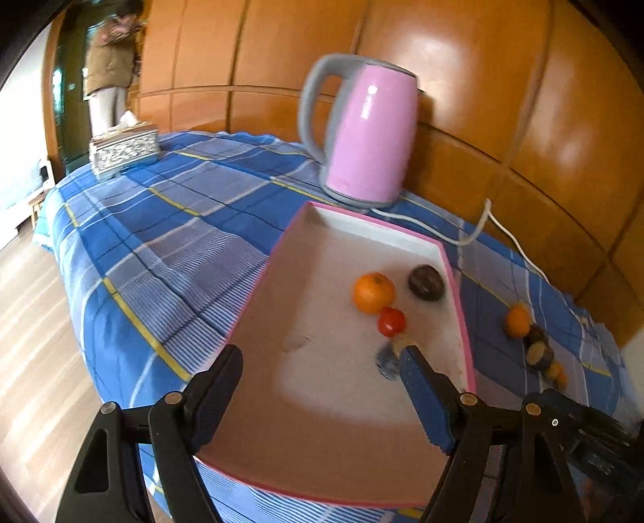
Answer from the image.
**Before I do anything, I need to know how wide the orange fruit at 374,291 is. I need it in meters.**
Roughly 0.039 m

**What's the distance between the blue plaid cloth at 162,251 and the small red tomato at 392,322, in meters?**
Roughly 0.255 m

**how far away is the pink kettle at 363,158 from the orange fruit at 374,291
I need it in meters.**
Roughly 0.233 m

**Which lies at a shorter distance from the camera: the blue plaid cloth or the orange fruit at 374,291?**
The orange fruit

